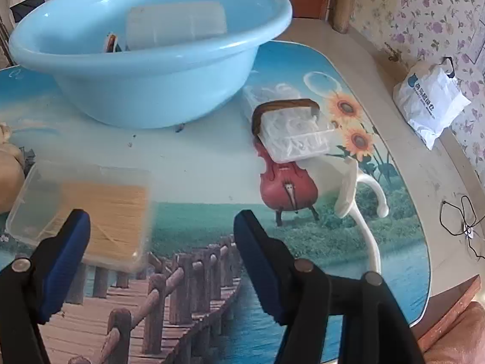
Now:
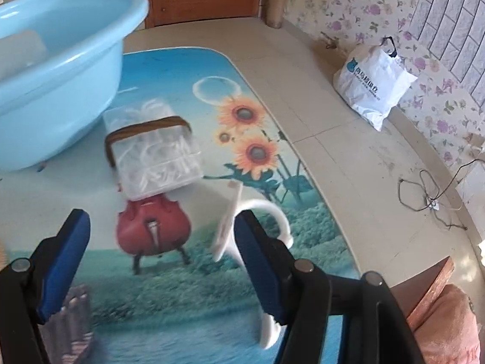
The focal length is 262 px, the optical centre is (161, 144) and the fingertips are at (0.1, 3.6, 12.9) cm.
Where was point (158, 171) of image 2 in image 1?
[299, 141]
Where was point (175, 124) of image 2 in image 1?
[310, 105]
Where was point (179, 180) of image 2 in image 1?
[312, 151]
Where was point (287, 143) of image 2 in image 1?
[379, 137]
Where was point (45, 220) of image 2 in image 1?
[190, 175]
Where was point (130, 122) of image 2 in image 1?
[273, 98]
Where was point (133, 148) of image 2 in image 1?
[276, 120]
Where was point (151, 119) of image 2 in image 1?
[291, 98]
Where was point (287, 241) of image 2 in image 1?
[384, 211]
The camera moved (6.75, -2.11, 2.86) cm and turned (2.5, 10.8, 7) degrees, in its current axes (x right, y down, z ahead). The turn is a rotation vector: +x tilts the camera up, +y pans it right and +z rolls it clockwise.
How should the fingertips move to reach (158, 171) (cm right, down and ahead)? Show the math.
Same point in image 1: (299, 141)
Lens distortion: too large to triangulate
Depth by eye: about 15.4 cm
Right of the camera = (x - centre x) * depth / focal length = (158 - 161) * 15.4 / 262 = -0.2 cm
Down from the camera = (y - centre y) * depth / focal length = (171 - 144) * 15.4 / 262 = 1.6 cm
Offset = (right, down, depth) - fingertips = (-0.2, 1.6, 15.4) - (0.1, 3.6, 12.9) = (-0.3, -2.0, 2.5) cm
Between the fingers? no
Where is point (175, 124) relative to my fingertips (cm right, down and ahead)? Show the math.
Same point in image 1: (310, 105)
Lens distortion: too large to triangulate
Depth by eye: about 16.9 cm
Right of the camera = (x - centre x) * depth / focal length = (175 - 161) * 16.9 / 262 = 0.9 cm
Down from the camera = (y - centre y) * depth / focal length = (124 - 144) * 16.9 / 262 = -1.3 cm
Offset = (right, down, depth) - fingertips = (0.9, -1.3, 16.9) - (0.1, 3.6, 12.9) = (0.8, -4.9, 4.0) cm
Between the fingers? no
